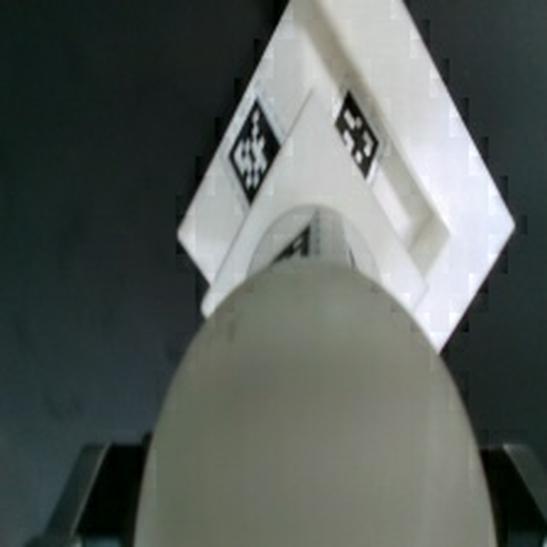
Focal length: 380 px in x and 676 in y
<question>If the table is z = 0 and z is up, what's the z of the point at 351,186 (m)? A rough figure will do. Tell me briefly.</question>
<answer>Its height is 0.06 m.</answer>
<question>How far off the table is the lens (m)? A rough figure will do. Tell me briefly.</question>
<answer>The camera is at 0.19 m.</answer>
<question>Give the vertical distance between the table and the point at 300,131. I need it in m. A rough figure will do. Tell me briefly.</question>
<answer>It's 0.06 m up.</answer>
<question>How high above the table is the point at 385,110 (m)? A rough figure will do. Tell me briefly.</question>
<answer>It's 0.03 m up.</answer>
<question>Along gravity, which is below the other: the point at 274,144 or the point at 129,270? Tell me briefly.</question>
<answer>It's the point at 129,270.</answer>
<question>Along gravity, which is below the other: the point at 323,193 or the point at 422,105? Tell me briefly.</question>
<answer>It's the point at 422,105.</answer>
